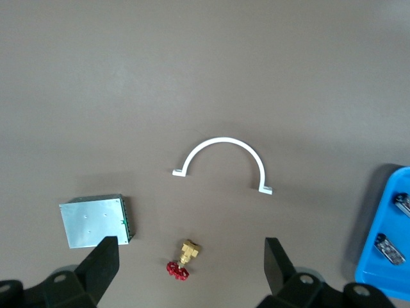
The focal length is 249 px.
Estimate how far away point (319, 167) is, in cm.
49.3
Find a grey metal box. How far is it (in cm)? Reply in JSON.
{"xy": [96, 219], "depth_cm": 50.2}
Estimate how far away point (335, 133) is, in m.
0.480
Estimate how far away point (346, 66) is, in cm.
45.9
